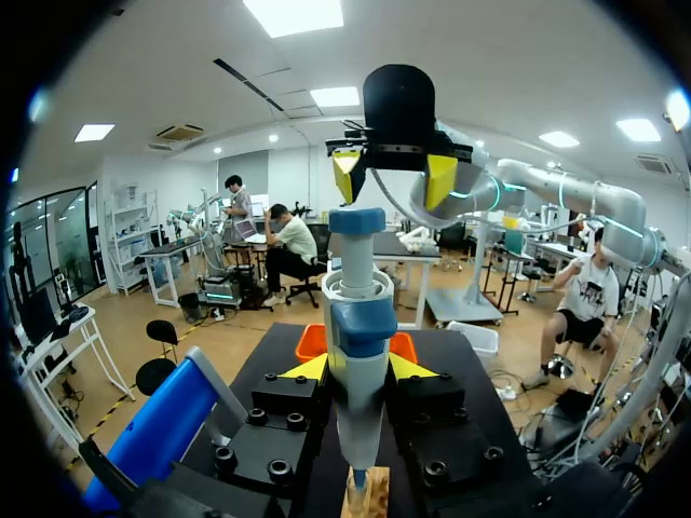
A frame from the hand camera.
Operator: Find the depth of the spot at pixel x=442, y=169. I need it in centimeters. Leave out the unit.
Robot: 16.5
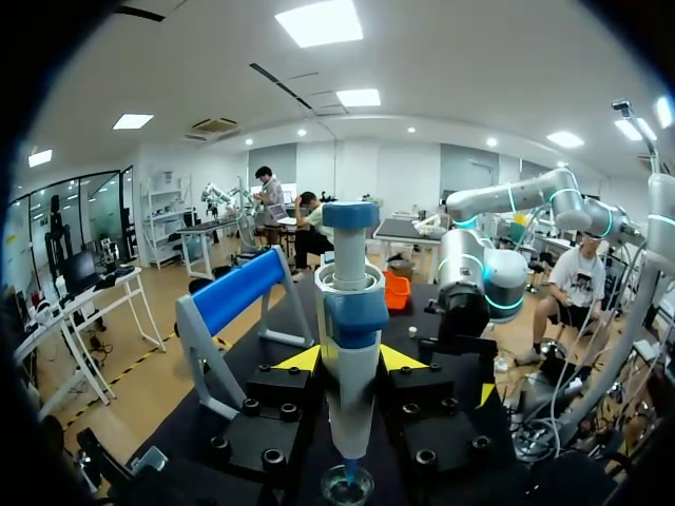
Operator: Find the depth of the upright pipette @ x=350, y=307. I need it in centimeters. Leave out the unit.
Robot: 7.0
